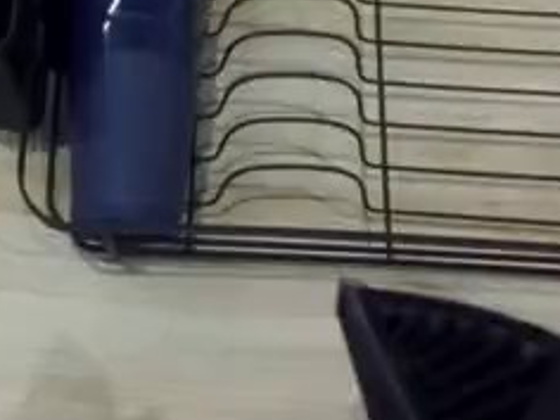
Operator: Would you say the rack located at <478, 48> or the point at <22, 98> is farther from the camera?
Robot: The rack located at <478, 48>.
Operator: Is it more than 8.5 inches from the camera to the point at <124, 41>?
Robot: Yes.
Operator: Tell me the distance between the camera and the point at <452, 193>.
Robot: 21 inches.
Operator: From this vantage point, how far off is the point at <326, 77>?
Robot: 21 inches.
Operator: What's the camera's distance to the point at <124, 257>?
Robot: 19 inches.
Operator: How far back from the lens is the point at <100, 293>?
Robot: 19 inches.
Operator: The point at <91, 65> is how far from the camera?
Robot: 17 inches.
